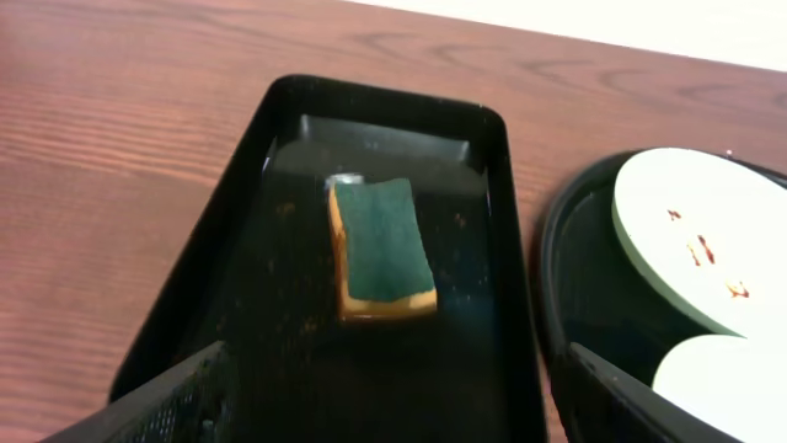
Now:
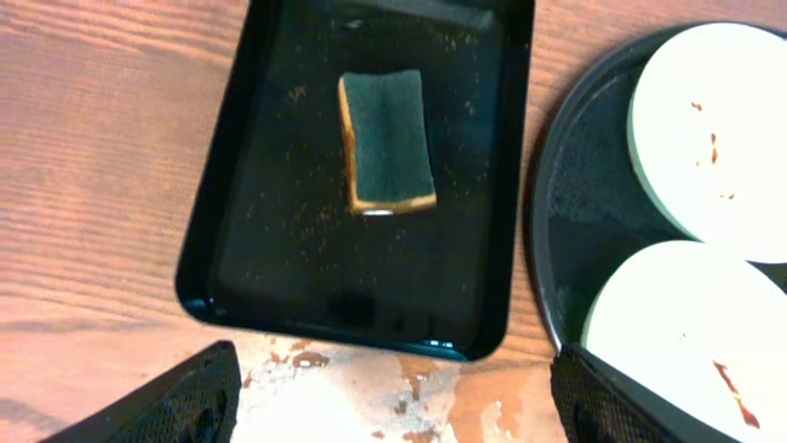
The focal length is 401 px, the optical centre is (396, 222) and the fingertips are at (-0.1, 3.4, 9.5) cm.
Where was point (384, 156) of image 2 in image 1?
[377, 255]
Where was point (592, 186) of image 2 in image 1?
[598, 292]
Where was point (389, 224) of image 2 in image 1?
[385, 332]
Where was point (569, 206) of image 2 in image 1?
[581, 311]
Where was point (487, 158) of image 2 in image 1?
[486, 262]
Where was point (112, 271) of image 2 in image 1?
[30, 403]
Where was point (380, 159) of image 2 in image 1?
[373, 257]
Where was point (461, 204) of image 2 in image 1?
[464, 310]
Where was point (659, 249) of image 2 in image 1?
[691, 345]
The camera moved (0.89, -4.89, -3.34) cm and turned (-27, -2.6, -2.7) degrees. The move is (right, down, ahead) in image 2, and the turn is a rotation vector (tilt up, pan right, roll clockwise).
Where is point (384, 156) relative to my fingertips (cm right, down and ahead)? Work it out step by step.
In image 1: (377, 255)
Lens distortion: small
Without the rotation = (377, 255) rotated by (27, 2.6, 2.7) degrees = (398, 57)
Shift in y = 57 - 156 = -99 px
Pixels from centre = 57 - 222 = -165 px
Depth = (focal length × move down - pixels from centre × move ahead) / shift = (401 × (-4.89) - (-165) × (-3.34)) / (-99) = (-1960.89 - 551.1) / (-99) = -2511.99 / (-99) = 25.4 cm
Right of the camera = (x - centre x) × depth / focal length = (384 - 396) × 25.4 / 401 = -0.8 cm
Down from the camera = (y - centre y) × depth / focal length = (156 - 222) × 25.4 / 401 = -4.2 cm
From the fingertips = (right, down, depth) - fingertips = (-0.8, -4.2, 25.4) - (-0.1, 3.4, 9.5) = (-0.7, -7.6, 15.9) cm
If I closed now, would that point be between the fingertips? no
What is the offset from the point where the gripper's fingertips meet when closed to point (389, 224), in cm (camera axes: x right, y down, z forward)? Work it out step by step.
In image 1: (385, 332)
Lens distortion: small
Without the rotation = (385, 332) rotated by (27, 2.6, 2.7) degrees = (403, 139)
Shift in y = 139 - 224 = -85 px
Pixels from centre = 139 - 222 = -83 px
Depth = (focal length × move down - pixels from centre × move ahead) / shift = (401 × (-4.89) - (-83) × (-3.34)) / (-85) = (-1960.89 - 277.22) / (-85) = -2238.11 / (-85) = 26.3 cm
Right of the camera = (x - centre x) × depth / focal length = (389 - 396) × 26.3 / 401 = -0.5 cm
Down from the camera = (y - centre y) × depth / focal length = (224 - 222) × 26.3 / 401 = 0.1 cm
From the fingertips = (right, down, depth) - fingertips = (-0.5, 0.1, 26.3) - (-0.1, 3.4, 9.5) = (-0.4, -3.3, 16.8) cm
If I closed now, would that point be between the fingertips? no
